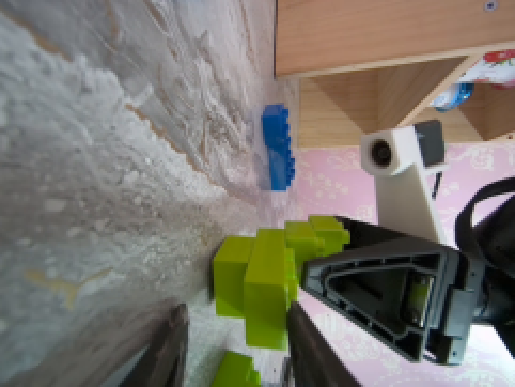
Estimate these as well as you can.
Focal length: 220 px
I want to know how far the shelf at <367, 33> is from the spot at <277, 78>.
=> 4.2 inches
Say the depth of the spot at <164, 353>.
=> 2.6 inches
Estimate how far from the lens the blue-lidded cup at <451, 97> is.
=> 17.9 inches
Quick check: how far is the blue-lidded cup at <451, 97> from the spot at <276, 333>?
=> 22.2 inches
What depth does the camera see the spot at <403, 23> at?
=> 9.6 inches
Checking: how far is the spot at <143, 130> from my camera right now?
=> 2.8 inches
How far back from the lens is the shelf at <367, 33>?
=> 9.9 inches
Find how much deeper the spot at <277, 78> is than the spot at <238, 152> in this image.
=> 4.9 inches
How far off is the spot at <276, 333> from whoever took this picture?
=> 3.9 inches
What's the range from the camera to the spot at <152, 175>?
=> 3.0 inches
